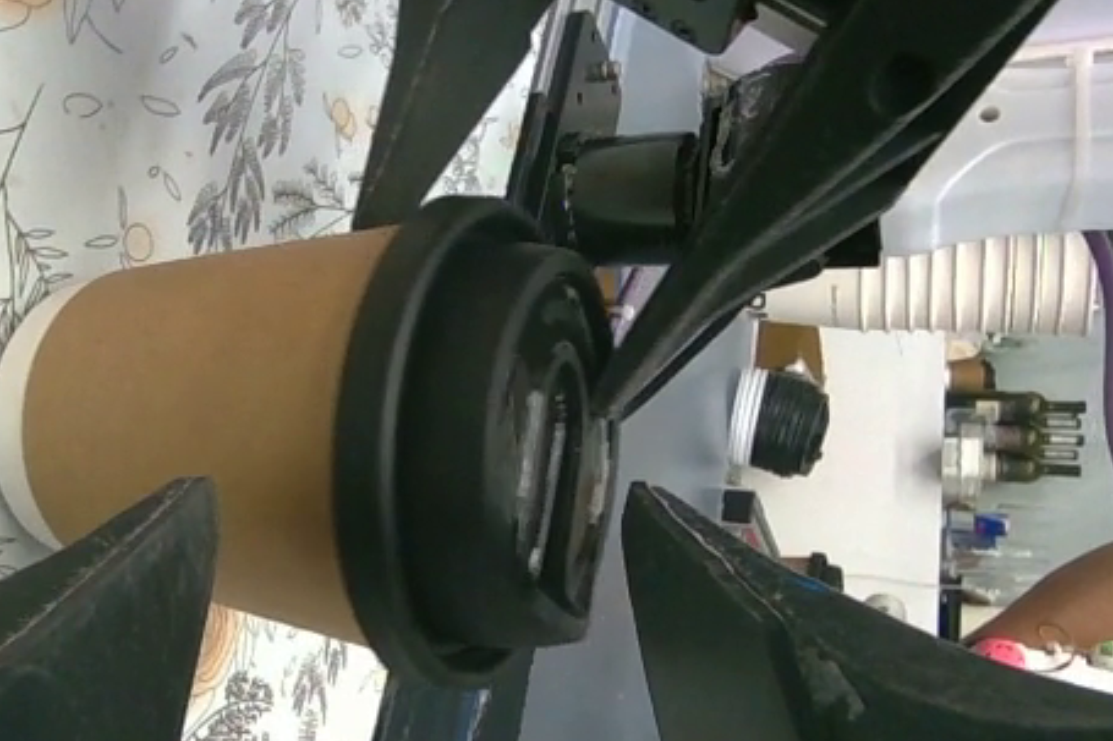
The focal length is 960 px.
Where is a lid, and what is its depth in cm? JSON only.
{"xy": [473, 451], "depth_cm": 14.0}
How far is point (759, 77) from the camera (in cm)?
40.7
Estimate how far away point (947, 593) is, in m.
2.216
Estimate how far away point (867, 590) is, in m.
2.173
